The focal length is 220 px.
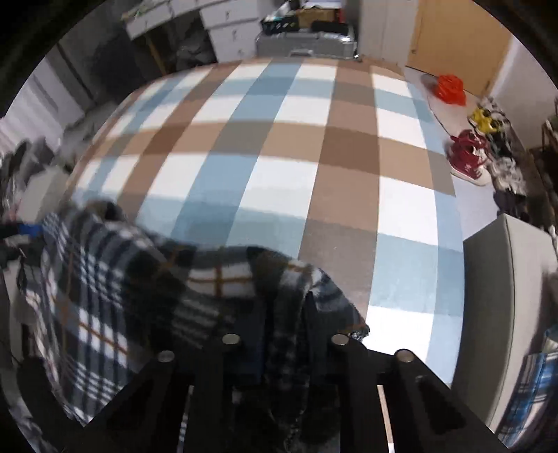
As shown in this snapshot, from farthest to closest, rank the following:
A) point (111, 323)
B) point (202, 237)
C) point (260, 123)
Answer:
point (260, 123) → point (202, 237) → point (111, 323)

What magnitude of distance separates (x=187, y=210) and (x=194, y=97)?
22.2 cm

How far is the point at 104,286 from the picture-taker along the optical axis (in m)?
0.118

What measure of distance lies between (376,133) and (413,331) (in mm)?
193

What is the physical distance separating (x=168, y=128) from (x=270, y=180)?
0.194 m

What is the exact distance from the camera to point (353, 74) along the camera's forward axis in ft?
0.785

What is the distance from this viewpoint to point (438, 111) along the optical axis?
811 mm

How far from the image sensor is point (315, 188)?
0.181 m

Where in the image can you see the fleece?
[139, 285]

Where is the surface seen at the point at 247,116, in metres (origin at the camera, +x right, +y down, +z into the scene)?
(-0.045, -0.150, 0.229)

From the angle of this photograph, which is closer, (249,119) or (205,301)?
(205,301)

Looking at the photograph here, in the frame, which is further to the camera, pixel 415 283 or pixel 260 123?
pixel 260 123

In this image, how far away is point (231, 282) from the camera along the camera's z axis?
0.416ft

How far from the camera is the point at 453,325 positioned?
128mm

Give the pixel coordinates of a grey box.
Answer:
(505,296)

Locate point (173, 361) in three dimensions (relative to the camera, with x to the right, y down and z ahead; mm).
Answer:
(-41, 45, 63)

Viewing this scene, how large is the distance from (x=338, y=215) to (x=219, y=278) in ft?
0.342

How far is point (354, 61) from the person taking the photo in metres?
0.260

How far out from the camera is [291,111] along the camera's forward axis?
22.0 centimetres
